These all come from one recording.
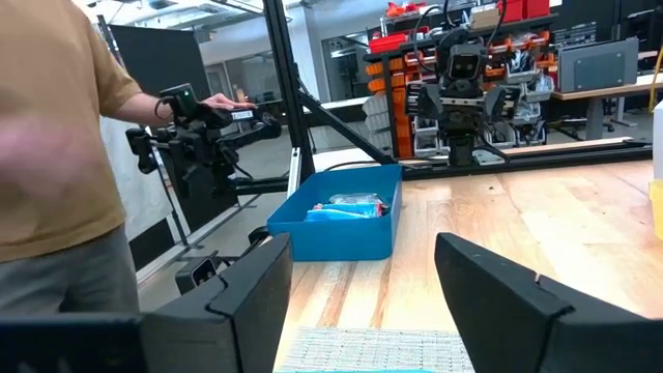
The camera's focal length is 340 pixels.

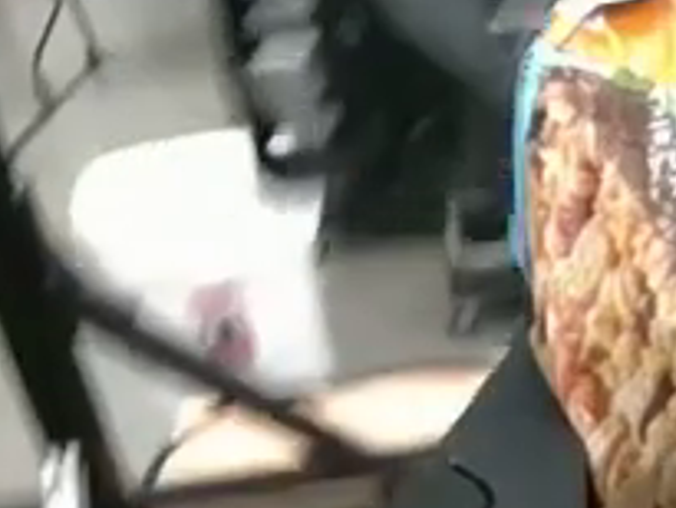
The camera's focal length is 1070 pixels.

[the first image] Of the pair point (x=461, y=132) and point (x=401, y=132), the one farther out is point (x=401, y=132).
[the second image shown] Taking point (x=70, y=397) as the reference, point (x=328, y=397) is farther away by 19 centimetres.
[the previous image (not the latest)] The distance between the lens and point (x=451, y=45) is 59 centimetres.
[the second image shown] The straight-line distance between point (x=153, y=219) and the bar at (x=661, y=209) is 205 centimetres.
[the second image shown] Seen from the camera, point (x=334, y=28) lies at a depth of 22 centimetres.
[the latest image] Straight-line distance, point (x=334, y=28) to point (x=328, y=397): 72 centimetres.
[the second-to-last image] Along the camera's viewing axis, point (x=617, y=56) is 185 centimetres out.
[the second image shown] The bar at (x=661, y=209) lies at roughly 8 centimetres from the camera.
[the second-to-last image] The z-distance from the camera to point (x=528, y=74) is 196 centimetres.
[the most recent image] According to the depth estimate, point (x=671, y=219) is 8 centimetres from the camera.
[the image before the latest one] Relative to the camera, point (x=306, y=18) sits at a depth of 464 centimetres.
